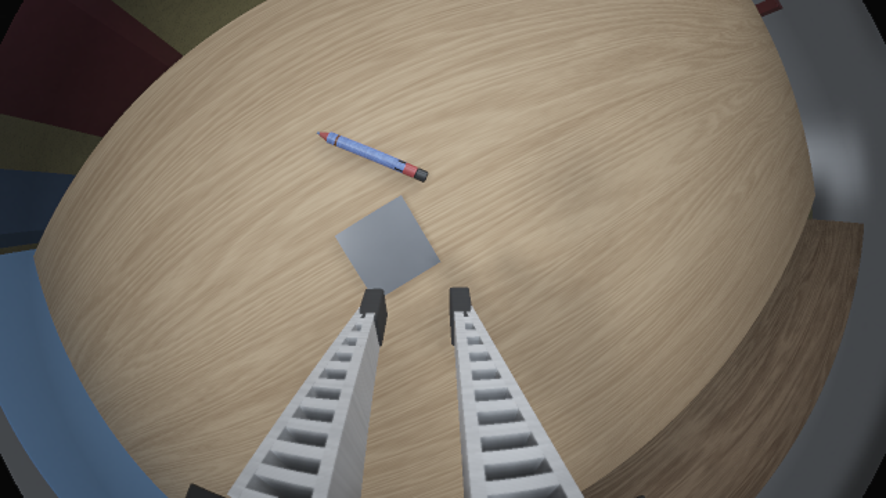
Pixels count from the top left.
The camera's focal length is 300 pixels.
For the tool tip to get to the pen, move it 35 mm to the left, 43 mm up and 116 mm forward.
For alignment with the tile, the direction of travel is left.
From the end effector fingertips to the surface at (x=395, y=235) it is 102 mm.
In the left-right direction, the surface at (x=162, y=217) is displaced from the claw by 245 mm to the left.
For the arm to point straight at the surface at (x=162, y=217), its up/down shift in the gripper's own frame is 17 mm up.
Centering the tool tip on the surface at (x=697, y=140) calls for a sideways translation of 337 mm to the right.
